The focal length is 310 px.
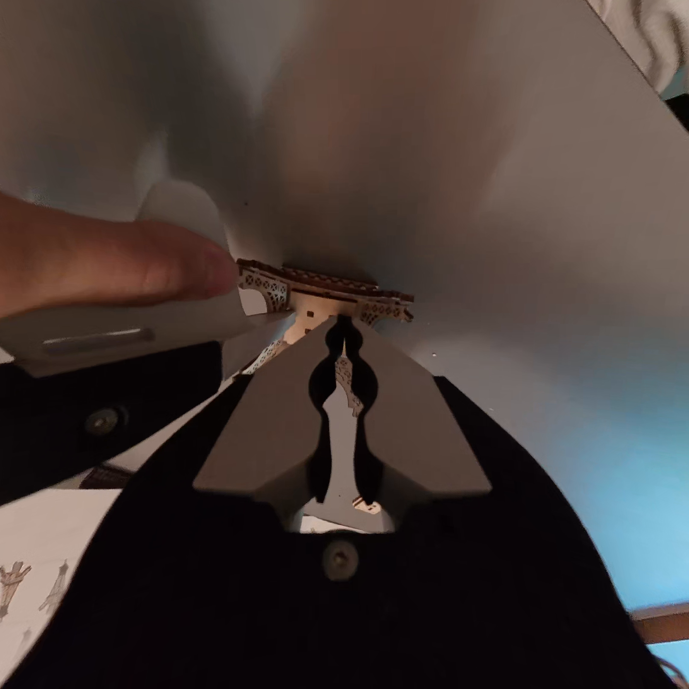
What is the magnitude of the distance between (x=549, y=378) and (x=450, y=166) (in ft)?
0.438

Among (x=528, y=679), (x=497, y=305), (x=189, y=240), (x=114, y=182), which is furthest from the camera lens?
(x=497, y=305)

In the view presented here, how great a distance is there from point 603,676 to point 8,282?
0.099 metres

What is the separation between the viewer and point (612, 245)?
13.4 centimetres

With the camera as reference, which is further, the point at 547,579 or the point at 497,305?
the point at 497,305

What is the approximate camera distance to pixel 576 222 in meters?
0.129

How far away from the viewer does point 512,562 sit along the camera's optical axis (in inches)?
2.10

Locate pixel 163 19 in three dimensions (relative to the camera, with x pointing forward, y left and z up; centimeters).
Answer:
(9.8, 5.7, 10.3)

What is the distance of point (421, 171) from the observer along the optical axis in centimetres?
12.1

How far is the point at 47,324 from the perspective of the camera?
6.4 cm

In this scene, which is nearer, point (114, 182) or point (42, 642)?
point (42, 642)

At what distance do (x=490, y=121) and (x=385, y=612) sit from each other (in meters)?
0.141

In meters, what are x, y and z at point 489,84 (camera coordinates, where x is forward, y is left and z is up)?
(0.104, -0.048, 0.086)

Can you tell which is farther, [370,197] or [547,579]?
[370,197]

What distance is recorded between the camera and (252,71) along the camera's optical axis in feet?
0.345

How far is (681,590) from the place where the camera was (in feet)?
1.253

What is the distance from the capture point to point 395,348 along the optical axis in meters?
0.108

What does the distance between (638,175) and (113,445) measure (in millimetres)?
186

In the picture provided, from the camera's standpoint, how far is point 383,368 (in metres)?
0.099

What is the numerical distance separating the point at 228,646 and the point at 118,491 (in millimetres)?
298

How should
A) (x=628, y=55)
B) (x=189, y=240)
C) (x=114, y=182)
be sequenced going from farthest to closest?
1. (x=114, y=182)
2. (x=628, y=55)
3. (x=189, y=240)

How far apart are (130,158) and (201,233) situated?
0.069 m

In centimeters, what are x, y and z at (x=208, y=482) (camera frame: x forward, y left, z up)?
(6.5, 2.9, -2.9)
